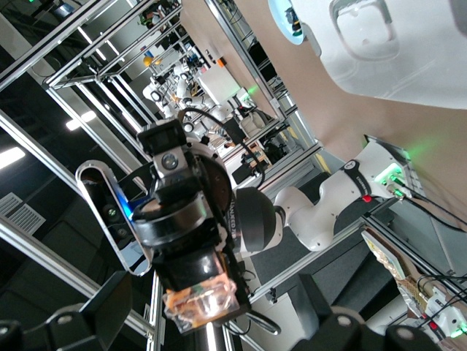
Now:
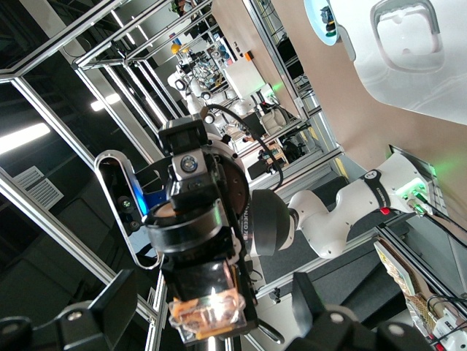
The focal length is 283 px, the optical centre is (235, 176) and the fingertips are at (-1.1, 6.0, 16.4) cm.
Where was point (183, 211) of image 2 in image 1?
[168, 204]
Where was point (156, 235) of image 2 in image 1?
[144, 229]
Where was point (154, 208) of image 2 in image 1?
[140, 206]
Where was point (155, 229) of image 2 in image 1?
[142, 223]
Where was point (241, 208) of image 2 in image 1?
[226, 205]
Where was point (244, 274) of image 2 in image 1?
[234, 264]
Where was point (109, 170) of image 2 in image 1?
[92, 181]
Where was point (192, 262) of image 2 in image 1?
[181, 252]
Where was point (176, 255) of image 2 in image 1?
[166, 247]
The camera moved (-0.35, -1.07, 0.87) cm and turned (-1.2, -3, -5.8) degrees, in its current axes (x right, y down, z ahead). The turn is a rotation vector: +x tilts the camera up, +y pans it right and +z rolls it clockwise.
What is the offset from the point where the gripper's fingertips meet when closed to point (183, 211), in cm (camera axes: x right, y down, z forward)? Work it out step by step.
In image 1: (168, 204)
Lens distortion: small
With the camera's turn undone = (168, 204) rotated by (1.2, 3, 5.8) degrees = (181, 192)
Disparity in y = 192 − 211 = -19 px
Pixels from centre = 192 − 176 = 16 px
Depth = (focal length × move down − pixels from centre × move ahead) / disparity = (283 × (-1.07) − 16 × 0.87) / (-19) = (-302.81 − 13.92) / (-19) = -316.73 / (-19) = 16.7 cm
Right of the camera = (x − centre x) × depth / focal length = (183 − 235) × 16.7 / 283 = -3.1 cm
Down from the camera = (y − centre y) × depth / focal length = (211 − 176) × 16.7 / 283 = 2.1 cm
Offset = (right, down, depth) − fingertips = (-3.1, 2.1, 16.7) − (-1.1, 6.0, 16.4) = (-2.0, -3.9, 0.3) cm
Between the fingers? no
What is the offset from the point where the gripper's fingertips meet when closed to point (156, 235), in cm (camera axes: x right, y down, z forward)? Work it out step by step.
In image 1: (144, 229)
Lens distortion: small
With the camera's turn undone = (144, 229) rotated by (1.2, 3, 5.8) degrees = (156, 214)
Disparity in y = 214 − 235 = -21 px
Pixels from centre = 214 − 176 = 38 px
Depth = (focal length × move down − pixels from centre × move ahead) / disparity = (283 × (-1.07) − 38 × 0.87) / (-21) = (-302.81 − 33.06) / (-21) = -335.87 / (-21) = 16.0 cm
Right of the camera = (x − centre x) × depth / focal length = (156 − 235) × 16.0 / 283 = -4.5 cm
Down from the camera = (y − centre y) × depth / focal length = (235 − 176) × 16.0 / 283 = 3.3 cm
Offset = (right, down, depth) − fingertips = (-4.5, 3.3, 16.0) − (-1.1, 6.0, 16.4) = (-3.4, -2.7, -0.4) cm
Between the fingers? no
